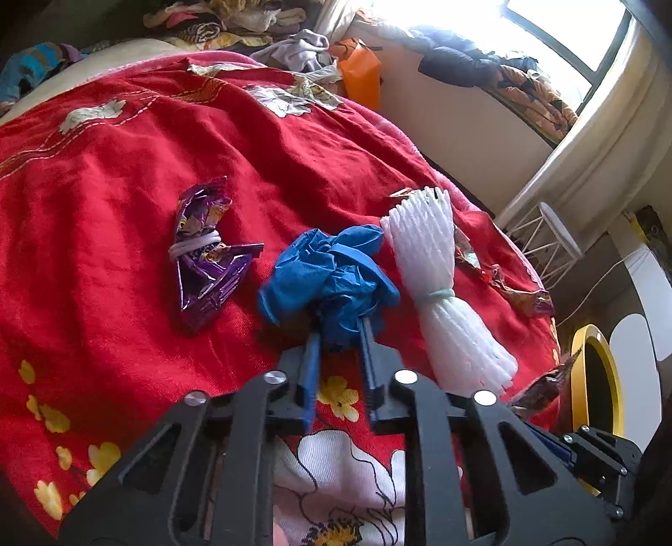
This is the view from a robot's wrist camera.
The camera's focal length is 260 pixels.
Q: distance between the spot at (389, 404) and the crumpled blue glove at (328, 277)?
(a) 11.9 centimeters
(b) 22.9 centimeters
(c) 44.3 centimeters
(d) 6.1 centimeters
(d)
Taking depth into account, what's the distance between the purple wrapper at (206, 256) and the red floral bedspread at (126, 168)?
(a) 3.0 centimeters
(b) 6.0 centimeters
(c) 23.3 centimeters
(d) 11.8 centimeters
(d)
What's the camera's distance to the purple wrapper at (206, 256)?
(a) 5.4 centimeters
(b) 10.8 centimeters
(b)
For my depth test, please say which of the spot at (177, 188) and the crumpled blue glove at (328, 277) is the farther object.
(a) the spot at (177, 188)
(b) the crumpled blue glove at (328, 277)
(a)
Does the red floral bedspread at (126, 168) appear deeper in the image than the spot at (308, 75)?
(a) Yes
(b) No
(b)
Give an estimate of the distance between the spot at (148, 334) and the spot at (458, 167).
(a) 54.1 centimeters
(b) 156.7 centimeters
(c) 266.6 centimeters
(d) 92.0 centimeters
(b)
